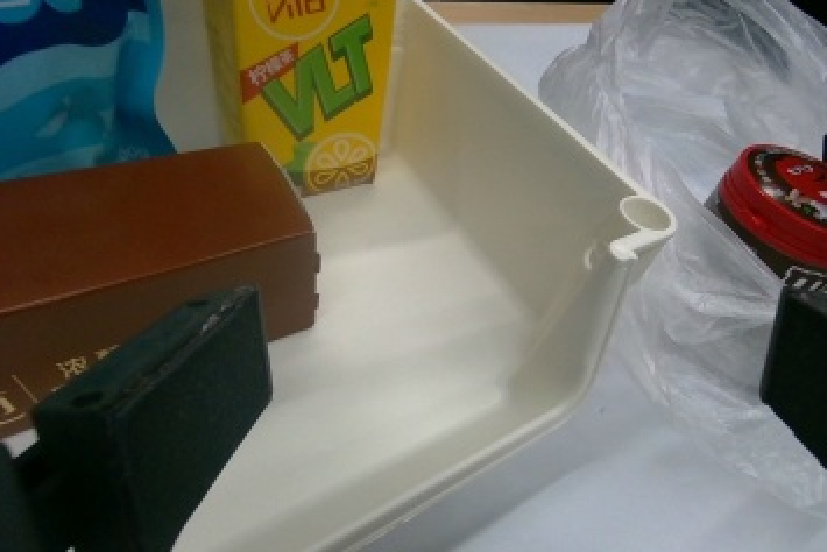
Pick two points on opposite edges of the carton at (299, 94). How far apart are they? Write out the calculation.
Actual size: about 6.8 cm
Edges: (217, 94), (383, 94)
Size in pixels = 383 - 217 = 166 px
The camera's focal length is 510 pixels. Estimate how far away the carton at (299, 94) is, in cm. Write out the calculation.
Depth = focal length * actual size / size in pixels = 510 * 6.8 / 166 = 20.9 cm
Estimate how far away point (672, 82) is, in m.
0.35
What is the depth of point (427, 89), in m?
0.24
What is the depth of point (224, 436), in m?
0.08
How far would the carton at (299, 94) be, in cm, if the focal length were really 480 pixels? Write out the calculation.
Depth = focal length * actual size / size in pixels = 480 * 6.8 / 166 = 19.7 cm
